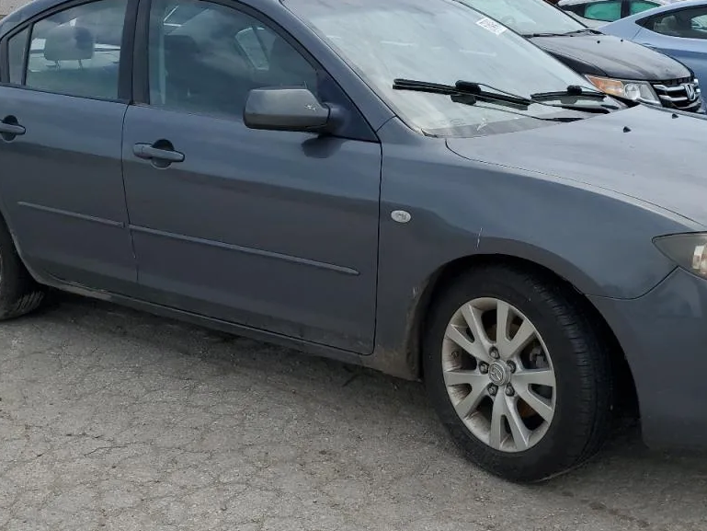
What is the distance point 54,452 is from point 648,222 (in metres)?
2.23

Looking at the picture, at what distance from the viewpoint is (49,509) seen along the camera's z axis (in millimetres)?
3364

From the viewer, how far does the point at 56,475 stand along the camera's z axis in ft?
11.8

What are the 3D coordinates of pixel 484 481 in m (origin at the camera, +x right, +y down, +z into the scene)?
(0.43, 0.71, 3.42)

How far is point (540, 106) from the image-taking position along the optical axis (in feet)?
13.0

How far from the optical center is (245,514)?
3286mm

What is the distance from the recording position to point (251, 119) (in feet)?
11.8

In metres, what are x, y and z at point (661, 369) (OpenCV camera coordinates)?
(0.89, 0.30, 2.97)

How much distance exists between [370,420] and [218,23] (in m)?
1.66

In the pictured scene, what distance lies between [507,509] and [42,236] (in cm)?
251

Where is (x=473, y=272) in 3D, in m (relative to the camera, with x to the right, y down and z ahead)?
(0.39, 0.02, 3.32)

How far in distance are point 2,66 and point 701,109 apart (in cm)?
505

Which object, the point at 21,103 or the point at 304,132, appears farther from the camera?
the point at 21,103

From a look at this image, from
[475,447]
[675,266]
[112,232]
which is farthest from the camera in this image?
[112,232]

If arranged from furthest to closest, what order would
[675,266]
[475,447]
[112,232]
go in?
[112,232] → [475,447] → [675,266]

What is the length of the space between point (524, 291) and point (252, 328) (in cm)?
125

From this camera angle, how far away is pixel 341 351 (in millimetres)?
3736

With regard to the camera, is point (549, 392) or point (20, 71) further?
point (20, 71)

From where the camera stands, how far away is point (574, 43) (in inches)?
303

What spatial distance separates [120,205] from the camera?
4.27 metres

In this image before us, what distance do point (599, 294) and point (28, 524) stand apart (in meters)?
1.89

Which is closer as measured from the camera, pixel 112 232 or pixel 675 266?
pixel 675 266

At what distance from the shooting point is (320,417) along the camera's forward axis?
13.1 feet
